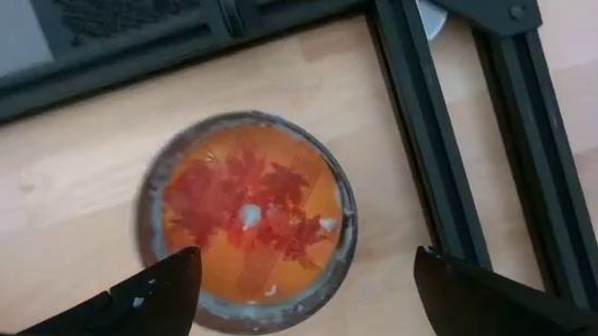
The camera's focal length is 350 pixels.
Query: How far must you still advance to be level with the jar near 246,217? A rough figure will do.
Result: 2 cm
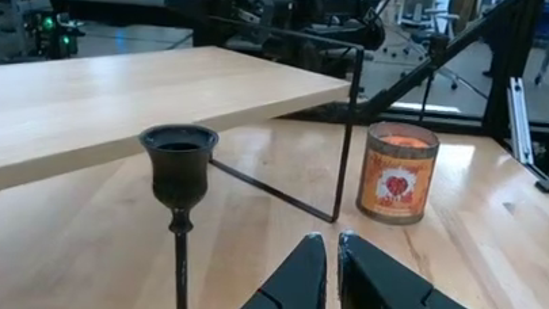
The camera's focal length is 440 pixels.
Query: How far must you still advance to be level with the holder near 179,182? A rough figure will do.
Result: 7 cm
